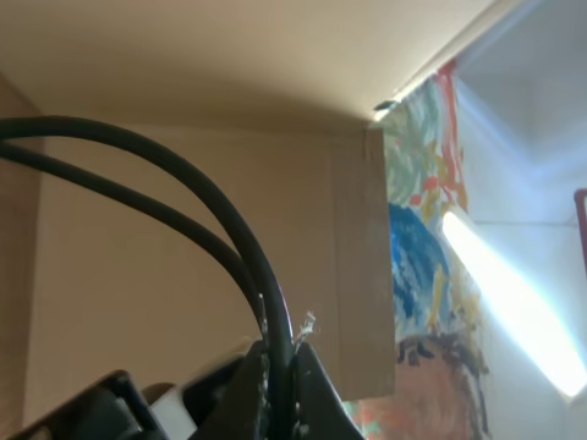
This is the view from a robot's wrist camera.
[request] What's the camera depth reading for the point at (86,234)?
[reply] around 82 centimetres
[request] What's the camera depth reading for the point at (36,314)?
[reply] around 79 centimetres
[request] What's the camera depth reading for the point at (580,268)?
[reply] around 240 centimetres
[request] What's the camera depth reading for the point at (494,147)?
[reply] around 254 centimetres
